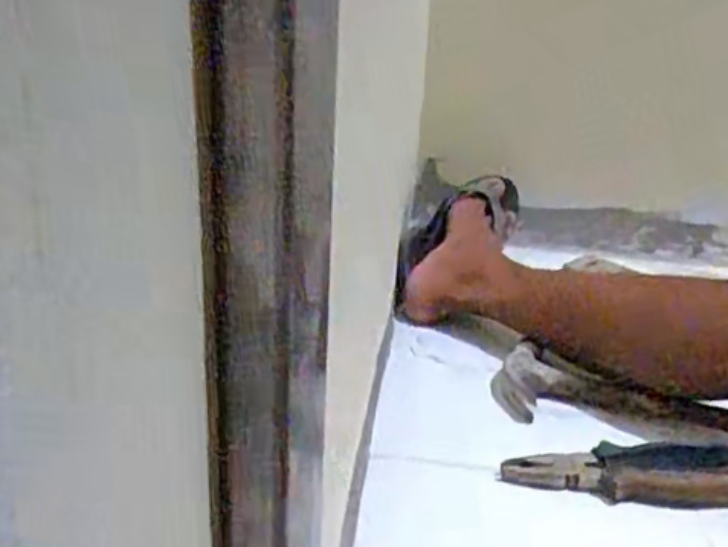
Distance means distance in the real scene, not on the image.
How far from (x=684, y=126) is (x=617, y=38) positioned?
228 millimetres

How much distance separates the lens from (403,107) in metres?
0.961

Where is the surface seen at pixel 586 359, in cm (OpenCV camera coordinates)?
(20.9, 8.1, 79.5)

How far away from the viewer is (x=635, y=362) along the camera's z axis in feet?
2.526

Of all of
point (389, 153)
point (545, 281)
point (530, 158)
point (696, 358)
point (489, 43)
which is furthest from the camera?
point (530, 158)

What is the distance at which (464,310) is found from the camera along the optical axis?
87.2cm

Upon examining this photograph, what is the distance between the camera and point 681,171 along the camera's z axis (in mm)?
1216

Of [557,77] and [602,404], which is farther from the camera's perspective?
[557,77]

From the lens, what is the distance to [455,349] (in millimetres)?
850

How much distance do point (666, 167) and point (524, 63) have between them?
33.5 cm

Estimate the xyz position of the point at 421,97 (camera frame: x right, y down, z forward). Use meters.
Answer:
(0.065, -0.198, 0.961)

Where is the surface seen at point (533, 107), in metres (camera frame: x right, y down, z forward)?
(0.212, -0.207, 1.063)

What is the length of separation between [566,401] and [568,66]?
449 mm

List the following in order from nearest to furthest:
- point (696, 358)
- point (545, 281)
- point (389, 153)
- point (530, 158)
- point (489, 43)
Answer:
point (696, 358) → point (545, 281) → point (489, 43) → point (389, 153) → point (530, 158)

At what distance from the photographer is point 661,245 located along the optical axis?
1086mm

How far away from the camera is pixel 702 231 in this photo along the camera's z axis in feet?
3.547

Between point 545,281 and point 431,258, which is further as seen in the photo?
point 431,258

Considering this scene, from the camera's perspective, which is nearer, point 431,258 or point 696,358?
point 696,358

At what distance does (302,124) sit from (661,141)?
1.097 meters

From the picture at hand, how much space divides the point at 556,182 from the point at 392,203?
0.793 ft

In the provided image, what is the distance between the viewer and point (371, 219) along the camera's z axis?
1.098 meters

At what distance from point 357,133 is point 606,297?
34.2 cm

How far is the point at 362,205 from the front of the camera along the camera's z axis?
1074 mm
